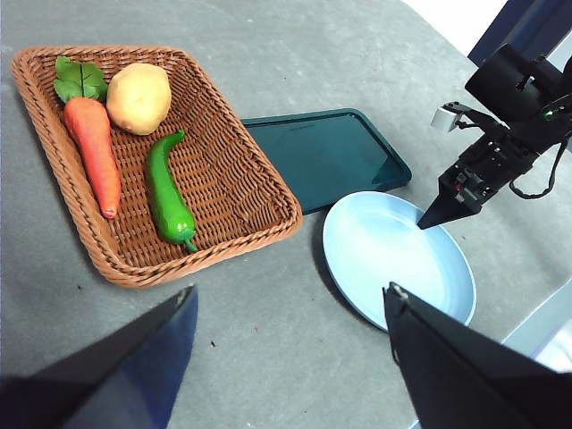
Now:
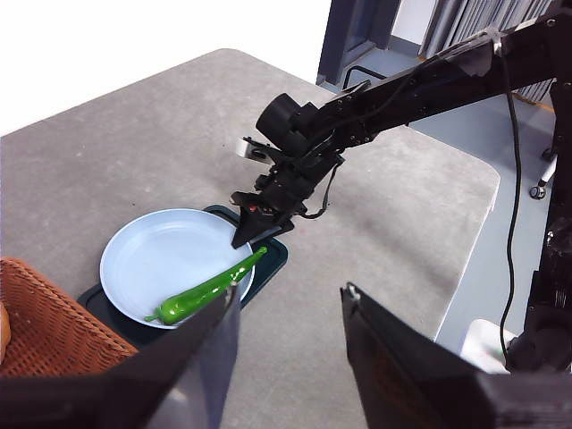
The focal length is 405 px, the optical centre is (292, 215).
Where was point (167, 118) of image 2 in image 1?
[331, 27]
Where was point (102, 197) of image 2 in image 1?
[260, 60]
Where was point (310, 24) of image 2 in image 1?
[475, 18]
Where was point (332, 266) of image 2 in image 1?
hidden
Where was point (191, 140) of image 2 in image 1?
[347, 53]
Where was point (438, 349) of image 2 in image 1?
on the gripper
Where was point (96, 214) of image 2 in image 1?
[252, 70]
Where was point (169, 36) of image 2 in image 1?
out of view
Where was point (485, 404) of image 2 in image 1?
on the gripper
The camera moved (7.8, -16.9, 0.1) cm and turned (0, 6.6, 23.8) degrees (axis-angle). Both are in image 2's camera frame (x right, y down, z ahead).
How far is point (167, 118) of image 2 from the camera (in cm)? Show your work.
In image 1: (331, 27)
Lens distortion: small
With the camera's turn undone = (331, 27) rotated by (0, -6.6, -23.8) degrees = (206, 36)
Disparity in y = 36 - 118 = -82 px
Pixels from centre = 36 - 215 = -179 px
Depth = (focal length * move down - pixels from centre * move ahead) / disparity = (405 * (-16.9) - (-179) * 0.1) / (-82) = (-6844.5 - (-17.9)) / (-82) = -6826.6 / (-82) = 83.3 cm
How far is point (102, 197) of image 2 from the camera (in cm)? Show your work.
In image 1: (260, 60)
Lens distortion: small
With the camera's turn undone = (260, 60) rotated by (0, -6.6, -23.8) degrees = (152, 93)
Disparity in y = 93 - 197 = -104 px
Pixels from centre = 93 - 215 = -122 px
Depth = (focal length * move down - pixels from centre * move ahead) / disparity = (405 * (-16.9) - (-122) * 0.1) / (-104) = (-6844.5 - (-12.2)) / (-104) = -6832.3 / (-104) = 65.7 cm
